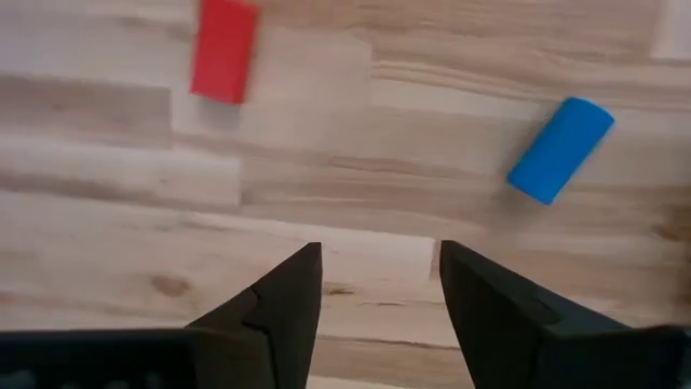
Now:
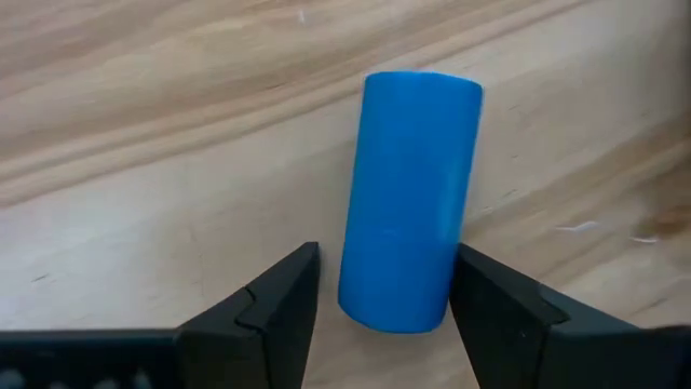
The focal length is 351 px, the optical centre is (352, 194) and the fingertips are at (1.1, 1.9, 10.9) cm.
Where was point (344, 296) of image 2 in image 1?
[513, 174]
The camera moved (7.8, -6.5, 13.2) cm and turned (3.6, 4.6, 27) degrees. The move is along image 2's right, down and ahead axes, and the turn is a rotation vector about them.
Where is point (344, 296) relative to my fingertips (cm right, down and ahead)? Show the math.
In image 1: (513, 174)
Lens distortion: small
Without the rotation = (513, 174) rotated by (-3.6, -4.6, -27) degrees = (460, 134)
Shift in y = 134 - 296 = -162 px
Pixels from centre = 134 - 194 = -60 px
Depth = (focal length * move down - pixels from centre * move ahead) / shift = (351 * (-6.5) - (-60) * 13.2) / (-162) = (-2281.5 - (-792)) / (-162) = -1489.5 / (-162) = 9.2 cm
Right of the camera = (x - centre x) * depth / focal length = (344 - 352) * 9.2 / 351 = -0.2 cm
Down from the camera = (y - centre y) * depth / focal length = (296 - 194) * 9.2 / 351 = 2.7 cm
Offset = (right, down, depth) - fingertips = (-0.2, 2.7, 9.2) - (1.1, 1.9, 10.9) = (-1.3, 0.8, -1.7) cm
Would closing now pinch that exact spot? yes
